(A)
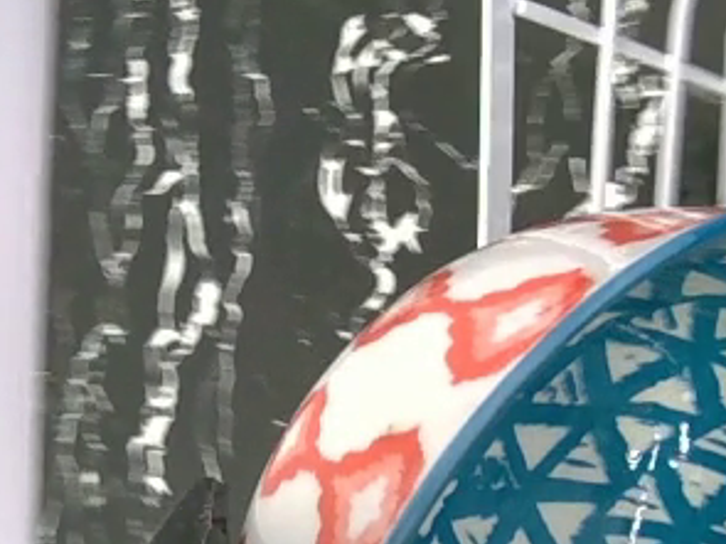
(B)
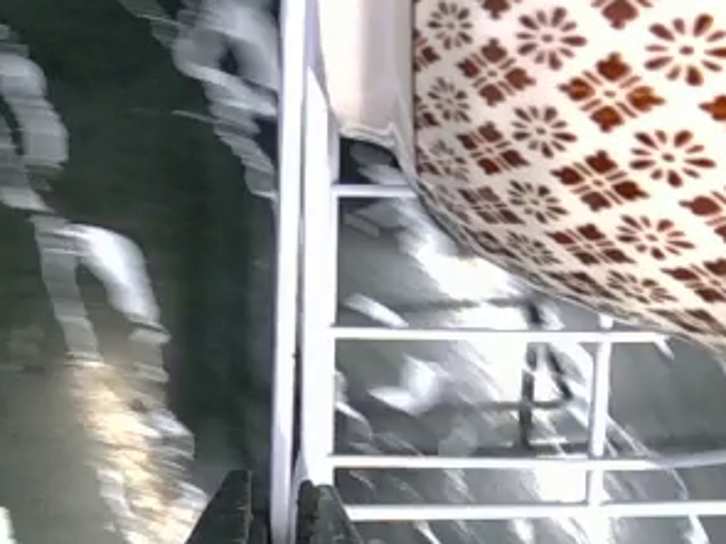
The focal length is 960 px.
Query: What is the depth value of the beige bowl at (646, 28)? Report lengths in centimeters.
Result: Close to 9.0 cm.
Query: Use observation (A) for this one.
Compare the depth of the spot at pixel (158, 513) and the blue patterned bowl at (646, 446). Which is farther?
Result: The spot at pixel (158, 513), it's more distant.
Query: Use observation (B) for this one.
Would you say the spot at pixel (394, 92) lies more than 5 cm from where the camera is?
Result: Yes
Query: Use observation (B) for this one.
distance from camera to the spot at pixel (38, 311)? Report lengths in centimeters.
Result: Somewhere near 22.3 cm.
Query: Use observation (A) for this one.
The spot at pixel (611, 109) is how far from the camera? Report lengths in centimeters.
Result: It's roughly 31.6 cm from the lens.
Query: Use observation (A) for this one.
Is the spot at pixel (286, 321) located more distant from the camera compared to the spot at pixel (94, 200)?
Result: No
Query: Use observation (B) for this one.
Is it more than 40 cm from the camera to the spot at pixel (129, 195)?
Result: No
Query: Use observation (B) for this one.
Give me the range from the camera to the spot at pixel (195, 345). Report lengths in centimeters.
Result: That's 23.0 cm.
